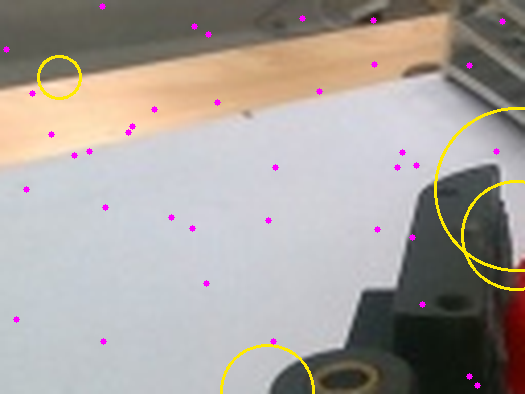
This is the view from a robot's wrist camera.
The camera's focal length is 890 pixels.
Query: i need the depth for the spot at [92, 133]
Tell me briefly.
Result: The camera is 53.5 centimetres from the spot at [92, 133].
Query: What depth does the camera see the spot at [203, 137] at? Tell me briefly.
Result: Close to 50.0 centimetres.
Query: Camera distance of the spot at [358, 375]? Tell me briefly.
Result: The camera is 7.4 centimetres from the spot at [358, 375].
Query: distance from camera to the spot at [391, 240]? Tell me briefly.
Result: I'd say 43.5 centimetres.
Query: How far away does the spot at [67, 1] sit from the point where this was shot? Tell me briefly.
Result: It's 213.2 centimetres away.
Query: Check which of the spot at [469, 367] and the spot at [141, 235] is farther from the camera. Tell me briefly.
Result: Looks like the spot at [141, 235].
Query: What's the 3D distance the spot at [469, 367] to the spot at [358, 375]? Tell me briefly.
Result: It's about 1.0 centimetres.
